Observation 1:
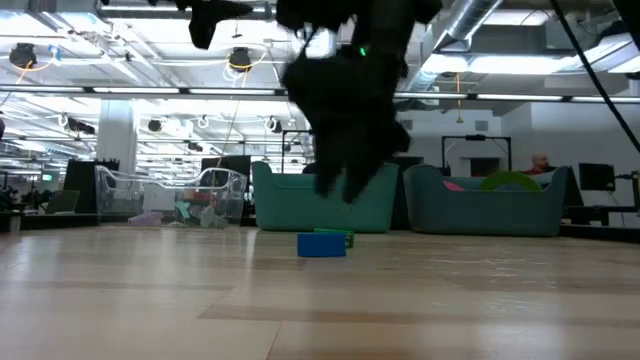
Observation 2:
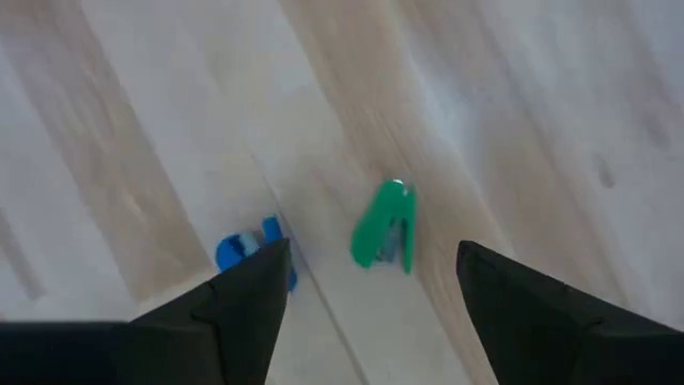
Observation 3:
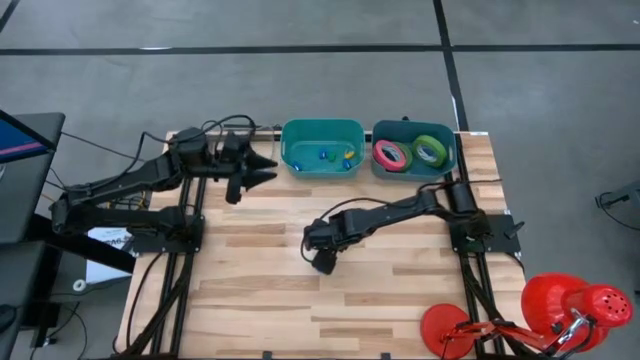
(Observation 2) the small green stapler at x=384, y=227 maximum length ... 4 centimeters
